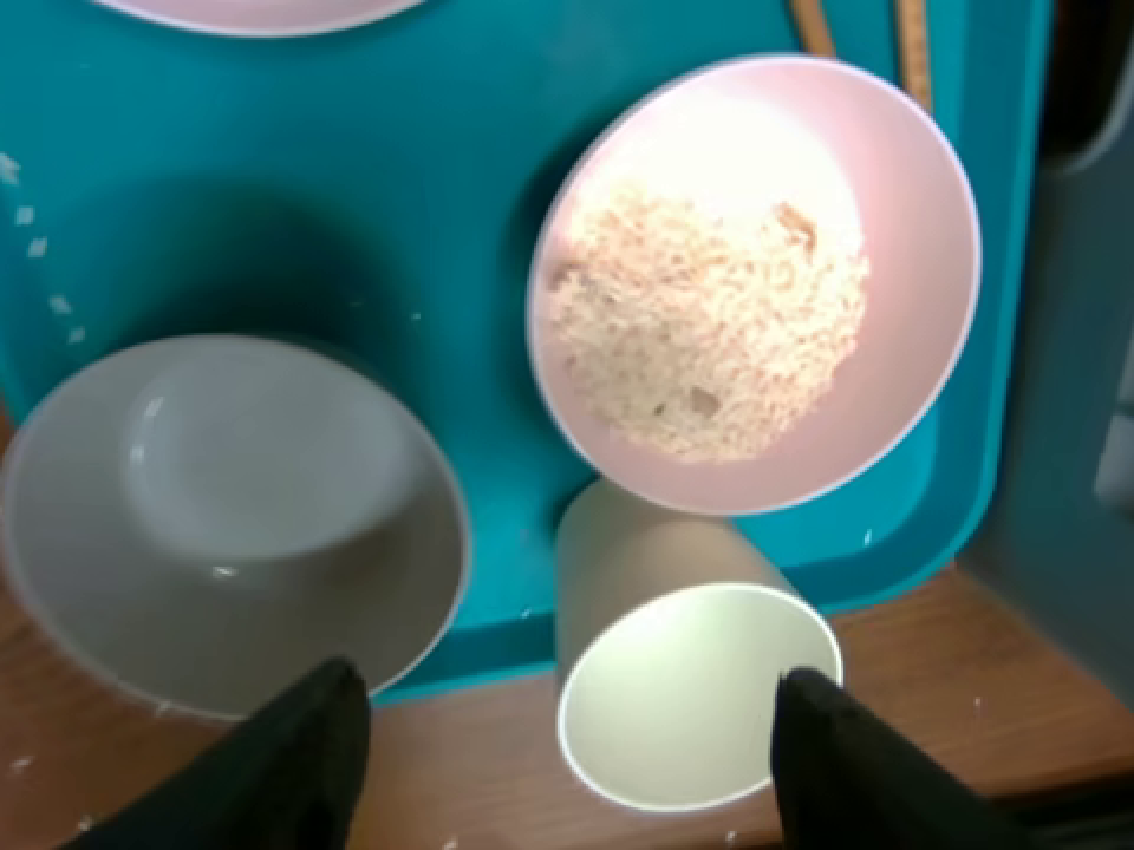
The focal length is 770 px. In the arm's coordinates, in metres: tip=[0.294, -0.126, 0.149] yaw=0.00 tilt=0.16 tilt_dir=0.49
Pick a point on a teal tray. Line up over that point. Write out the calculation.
Teal tray: at (176, 180)
Going straight down, the gripper lands at: (502, 349)
Gap right in the image ≈ -0.088 m
Gap up in the image ≈ 0.051 m
Image right, in the arm's axes = (cos(yaw), sin(yaw)) = (cos(0.00), sin(0.00)) = (1.000, 0.000)
Image up, in the arm's axes = (-sin(yaw), cos(yaw)) = (0.000, 1.000)
Move = gap right × image right + gap up × image up = -0.088 × (1.000, 0.000) + 0.051 × (0.000, 1.000) = (-0.088, 0.051) m
Target = tip + move = (0.294, -0.126) + (-0.088, 0.051) = (0.206, -0.075) m
Distance to move = √((-0.088)² + 0.051²) = 0.102 m
Lined up before the move (within 0.02 m)? 0.102 ≥ 0.02, so no
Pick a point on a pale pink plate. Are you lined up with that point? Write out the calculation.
Pale pink plate: at (794, 121)
Going straight down, the gripper lands at: (502, 349)
Gap right in the image ≈ 0.082 m
Gap up in the image ≈ 0.067 m
Image right, in the arm's axes = (cos(yaw), sin(yaw)) = (cos(0.00), sin(0.00)) = (1.000, 0.000)
Image up, in the arm's axes = (-sin(yaw), cos(yaw)) = (0.000, 1.000)
Move = gap right × image right + gap up × image up = 0.082 × (1.000, 0.000) + 0.067 × (0.000, 1.000) = (0.082, 0.067) m
Target = tip + move = (0.294, -0.126) + (0.082, 0.067) = (0.376, -0.059) m
Distance to move = √(0.082² + 0.067²) = 0.106 m
Lined up (within 0.02 m)? 0.106 ≥ 0.02, so no
